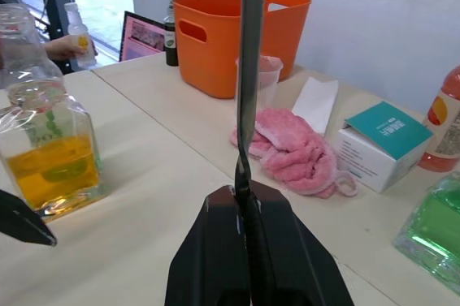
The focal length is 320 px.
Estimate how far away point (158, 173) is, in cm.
41.8
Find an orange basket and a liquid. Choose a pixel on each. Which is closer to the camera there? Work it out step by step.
Orange basket: at (201, 14), depth ≈ 51.2 cm
Liquid: at (55, 173), depth ≈ 32.4 cm
Comparison: 32.4 < 51.2
Closer to the camera: liquid
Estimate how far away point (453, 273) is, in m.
0.298
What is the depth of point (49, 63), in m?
0.339
